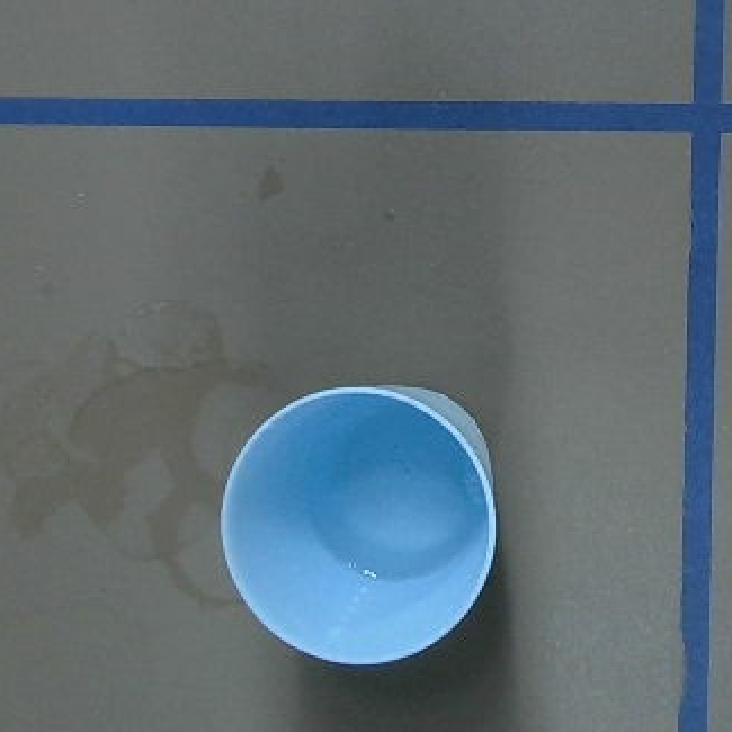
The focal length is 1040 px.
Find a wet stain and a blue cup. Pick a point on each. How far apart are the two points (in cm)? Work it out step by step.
Wet stain: pixel (97, 433), depth ≈ 38.1 cm
Blue cup: pixel (356, 512), depth ≈ 36.3 cm
Difference in the image plane ≈ 10.1 cm
Depth difference = 38.1 - 36.3 = 1.8 cm
Distance = sqrt(difference in the image plane^2 + depth difference^2) = sqrt(10.1^2 + 1.8^2) = 10.3 cm
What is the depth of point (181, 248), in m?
0.378
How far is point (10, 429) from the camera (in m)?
0.383
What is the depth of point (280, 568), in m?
0.312
